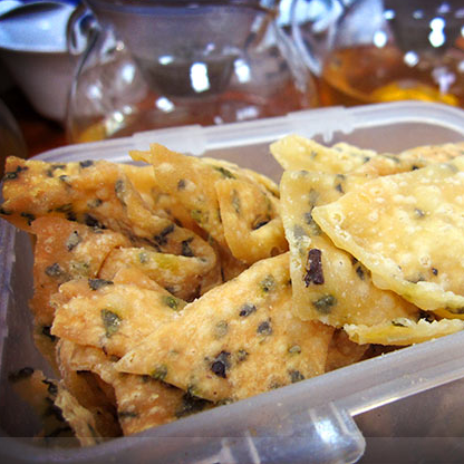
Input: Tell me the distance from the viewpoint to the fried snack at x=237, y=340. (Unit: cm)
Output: 18.3 centimeters
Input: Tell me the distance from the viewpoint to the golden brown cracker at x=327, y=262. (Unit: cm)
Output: 18.5 centimeters
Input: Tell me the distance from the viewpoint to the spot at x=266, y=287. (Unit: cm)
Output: 18.9 centimeters
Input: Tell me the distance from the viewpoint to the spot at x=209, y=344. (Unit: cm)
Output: 18.2 centimeters
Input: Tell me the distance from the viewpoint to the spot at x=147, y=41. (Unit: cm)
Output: 26.8 centimeters
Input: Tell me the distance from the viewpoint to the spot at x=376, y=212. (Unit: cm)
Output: 19.7 centimeters
